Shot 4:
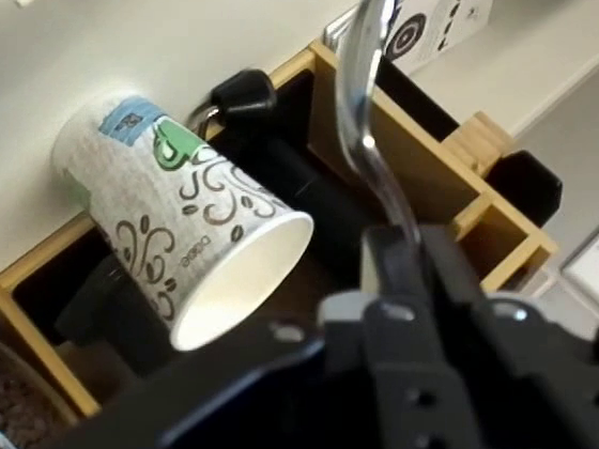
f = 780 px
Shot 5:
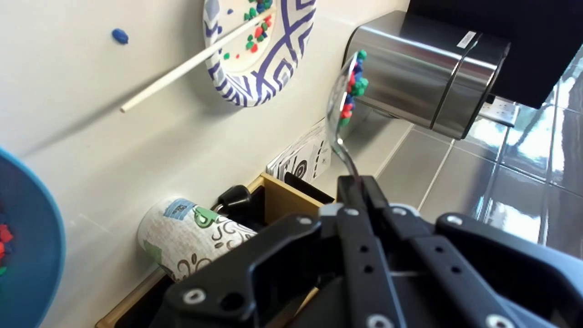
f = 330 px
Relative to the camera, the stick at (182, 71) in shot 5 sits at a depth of 0.194 m.
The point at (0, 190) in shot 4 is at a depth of 0.372 m.
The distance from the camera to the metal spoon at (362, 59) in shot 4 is 0.174 m.
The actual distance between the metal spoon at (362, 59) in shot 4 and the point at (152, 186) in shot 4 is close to 0.192 m.
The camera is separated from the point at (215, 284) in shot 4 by 0.346 m.
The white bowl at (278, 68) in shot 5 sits 0.338 m from the camera.
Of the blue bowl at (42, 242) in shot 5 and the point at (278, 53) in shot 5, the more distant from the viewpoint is the point at (278, 53) in shot 5.
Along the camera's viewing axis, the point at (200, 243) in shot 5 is 0.276 m out.
